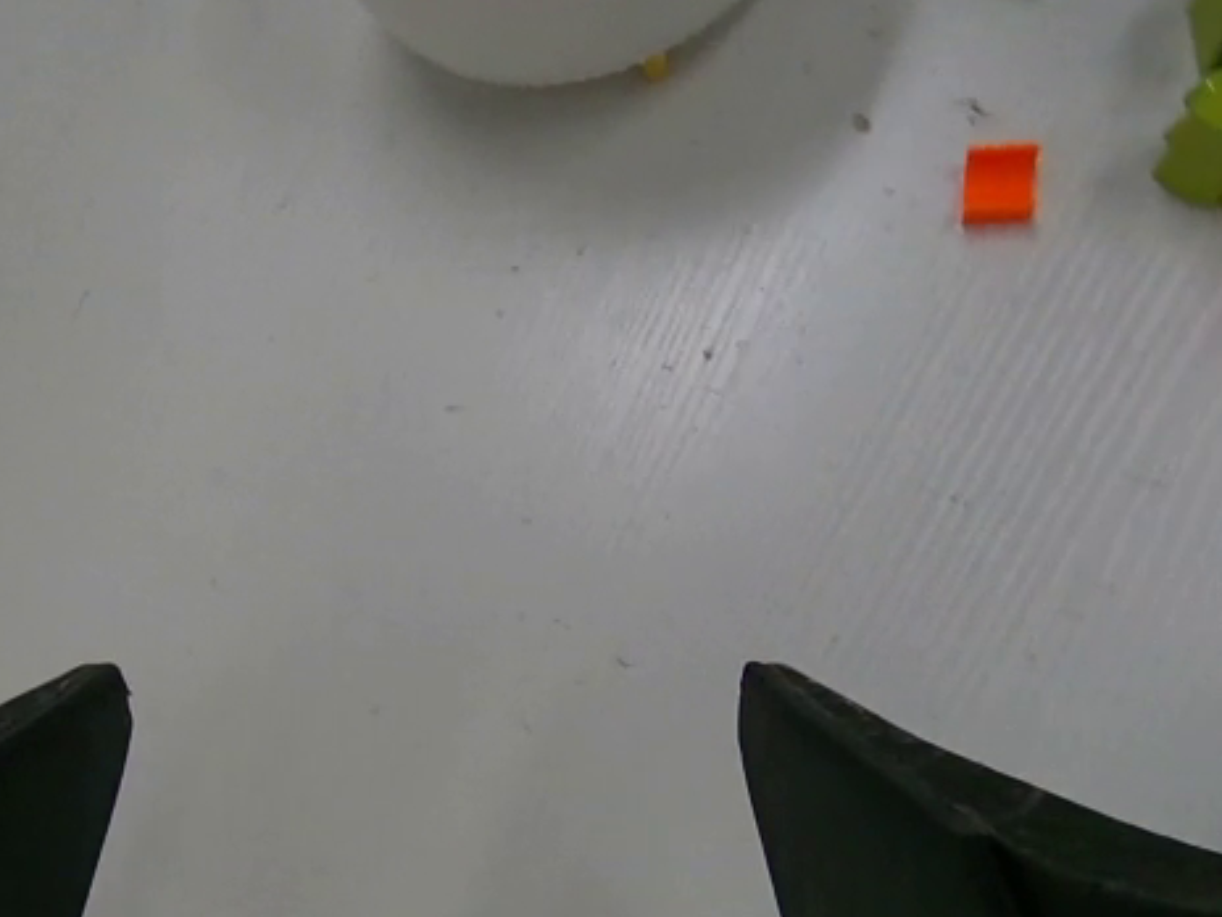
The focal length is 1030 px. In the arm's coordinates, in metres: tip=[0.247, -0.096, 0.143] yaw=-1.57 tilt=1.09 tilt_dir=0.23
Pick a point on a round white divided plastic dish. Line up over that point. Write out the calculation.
Round white divided plastic dish: pixel (501, 6)
Spot straight below the gripper: (651, 708)
Offset right in the picture ≈ -0.014 m
Offset up in the picture ≈ 0.165 m
Picture right, in the arm's axes = (cos(yaw), sin(yaw)) = (cos(-1.57), sin(-1.57)) = (0.001, -1.000)
Picture up, in the arm's axes = (-sin(yaw), cos(yaw)) = (1.000, 0.001)
Move = offset right × picture right + offset up × picture up = -0.014 × (0.001, -1.000) + 0.165 × (1.000, 0.001) = (0.165, 0.014) m
Target = tip + move = (0.247, -0.096) + (0.165, 0.014) = (0.412, -0.082) m
Length of the move = √(0.165² + 0.014²) = 0.166 m
Lined up already (within 0.02 m)? 0.166 ≥ 0.02, so no
